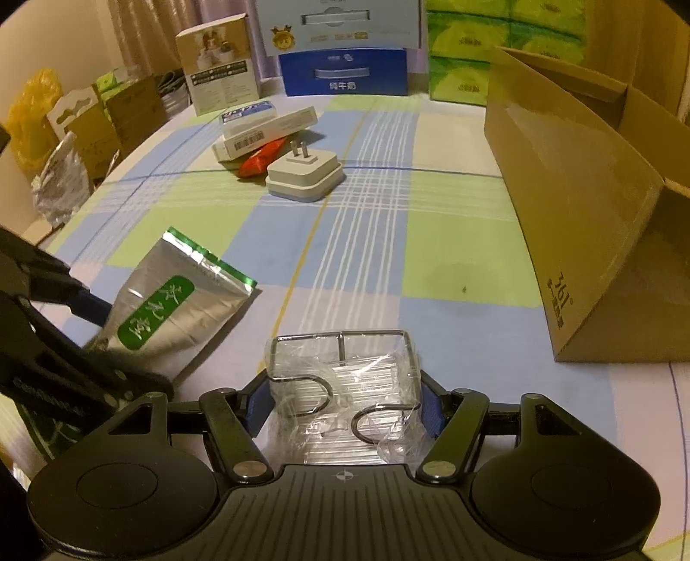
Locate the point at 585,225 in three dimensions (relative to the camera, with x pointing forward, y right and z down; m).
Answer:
(0.131, 0.126, -0.038)

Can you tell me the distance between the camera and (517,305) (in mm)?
196

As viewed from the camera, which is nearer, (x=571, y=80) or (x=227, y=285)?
(x=227, y=285)

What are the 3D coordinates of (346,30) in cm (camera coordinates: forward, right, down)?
(38.8, 0.5, -43.3)

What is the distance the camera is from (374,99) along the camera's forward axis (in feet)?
1.505

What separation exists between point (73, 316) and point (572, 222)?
1.307 ft

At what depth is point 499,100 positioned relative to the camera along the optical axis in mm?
269

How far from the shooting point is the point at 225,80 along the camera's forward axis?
470 mm

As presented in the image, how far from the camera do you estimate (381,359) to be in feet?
0.411

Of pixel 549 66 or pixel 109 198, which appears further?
pixel 109 198

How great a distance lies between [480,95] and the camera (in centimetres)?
41.2

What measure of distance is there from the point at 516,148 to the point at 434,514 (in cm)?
29.2

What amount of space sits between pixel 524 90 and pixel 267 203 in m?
0.255

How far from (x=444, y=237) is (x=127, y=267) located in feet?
0.938

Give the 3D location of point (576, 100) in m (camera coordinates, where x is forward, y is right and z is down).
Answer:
(0.117, 0.128, -0.109)

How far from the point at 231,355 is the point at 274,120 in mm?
271

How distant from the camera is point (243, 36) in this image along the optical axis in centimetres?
40.9

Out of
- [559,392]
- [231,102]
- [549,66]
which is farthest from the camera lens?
[231,102]

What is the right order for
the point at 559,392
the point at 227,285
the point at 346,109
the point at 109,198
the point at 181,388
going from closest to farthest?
the point at 559,392 < the point at 181,388 < the point at 227,285 < the point at 109,198 < the point at 346,109

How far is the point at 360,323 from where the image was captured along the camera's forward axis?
0.199 meters

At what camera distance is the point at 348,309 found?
0.677ft

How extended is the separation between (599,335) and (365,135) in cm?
34.2

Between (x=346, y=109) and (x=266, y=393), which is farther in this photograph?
(x=346, y=109)
